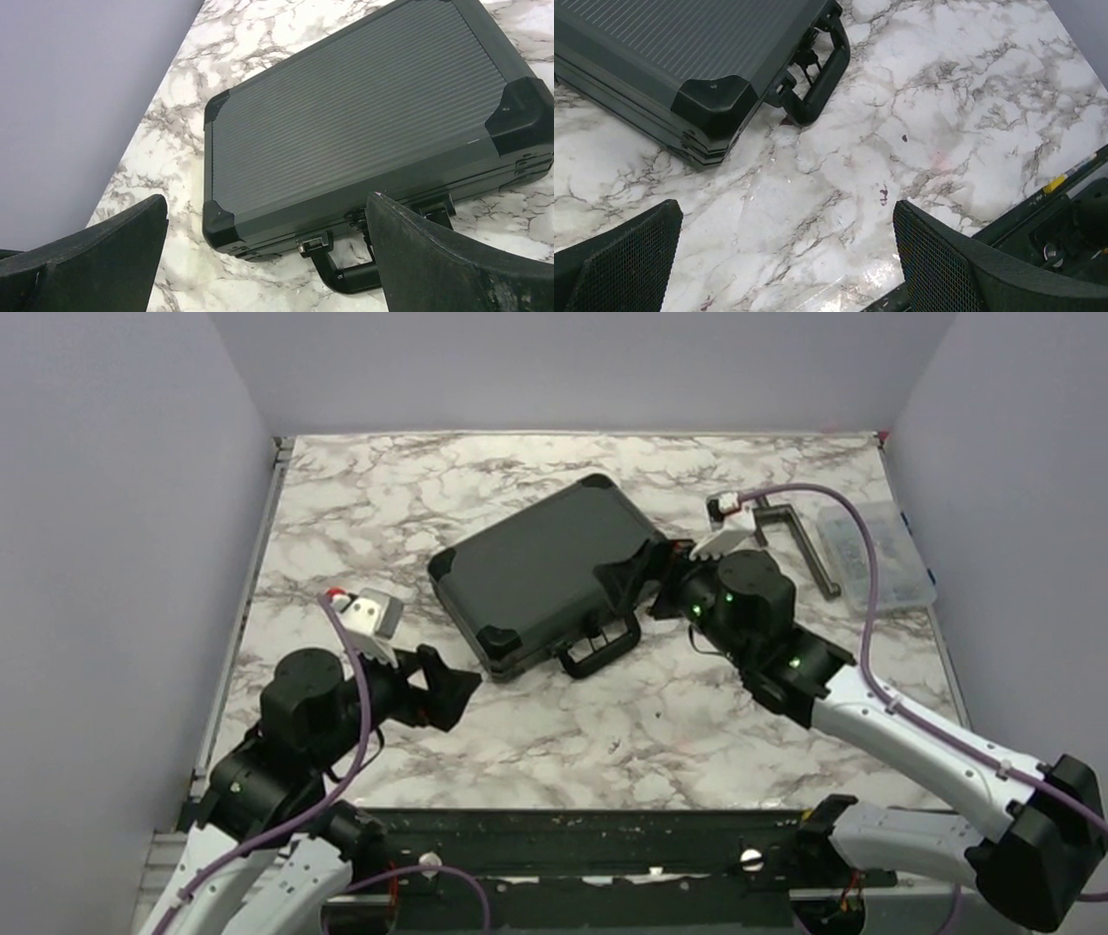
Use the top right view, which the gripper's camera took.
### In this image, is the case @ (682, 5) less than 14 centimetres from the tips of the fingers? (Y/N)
N

